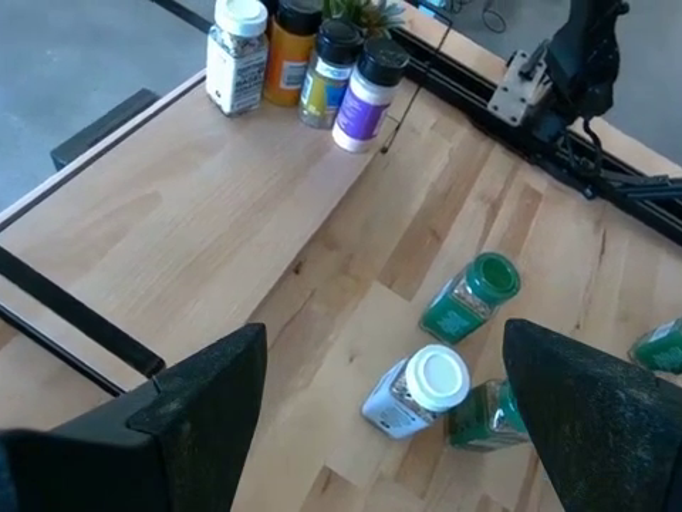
Let me know whether the shelf located at (208, 185) is farther from the camera than 700 millimeters.
No
Let me know whether the point at (550, 32) is farther from the camera than 5000 millimeters.
No
Let me know whether the point at (179, 381) is farther from the camera than 50 millimeters.
Yes
Let me know whether the point at (222, 138) is farther from the camera than 200 millimeters.
Yes
Let me know whether the point at (371, 141) is farther from the camera than 200 millimeters.
Yes
Let me know whether the point at (107, 23) is farther from the camera than 3000 millimeters.
No
Can you tell how far the point at (186, 350) is from the camera in mm?
Around 347 millimeters.
